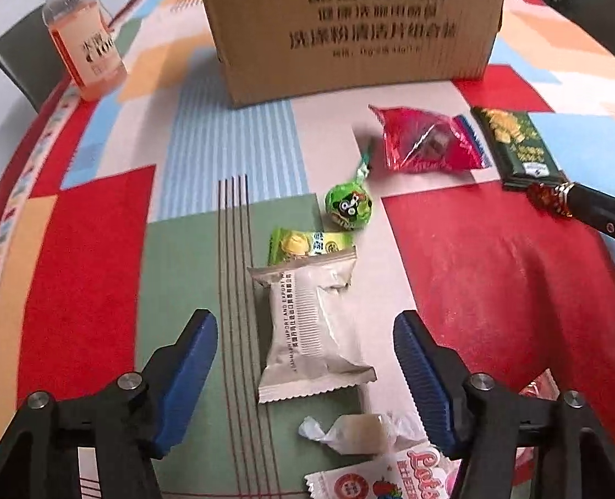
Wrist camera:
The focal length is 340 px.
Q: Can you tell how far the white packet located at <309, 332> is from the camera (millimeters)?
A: About 135 mm from the camera.
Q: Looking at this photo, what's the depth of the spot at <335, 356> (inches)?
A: It's 5.3 in away.
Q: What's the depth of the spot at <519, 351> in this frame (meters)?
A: Roughly 0.142 m.
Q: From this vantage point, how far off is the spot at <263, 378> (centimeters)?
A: Depth: 14.0 cm.
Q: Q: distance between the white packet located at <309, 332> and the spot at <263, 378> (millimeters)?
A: Close to 31 mm.
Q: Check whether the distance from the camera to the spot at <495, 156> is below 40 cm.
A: Yes
